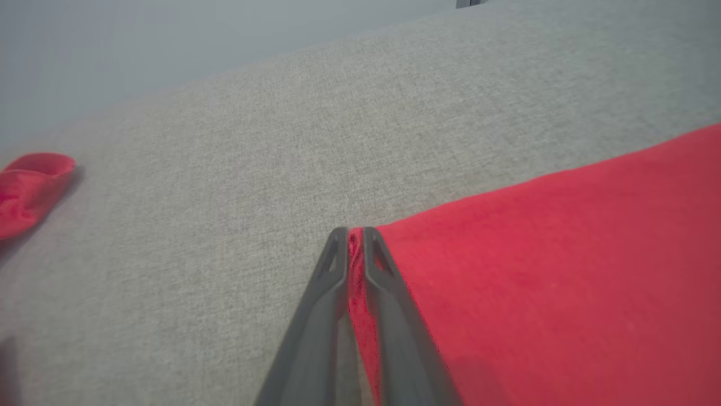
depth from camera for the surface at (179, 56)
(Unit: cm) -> 44.1 centimeters
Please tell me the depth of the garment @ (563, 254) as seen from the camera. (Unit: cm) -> 8.7 centimeters
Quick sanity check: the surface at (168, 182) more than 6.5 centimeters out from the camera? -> yep
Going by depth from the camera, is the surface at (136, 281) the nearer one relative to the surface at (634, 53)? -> yep
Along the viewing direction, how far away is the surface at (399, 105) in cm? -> 14.9 centimeters
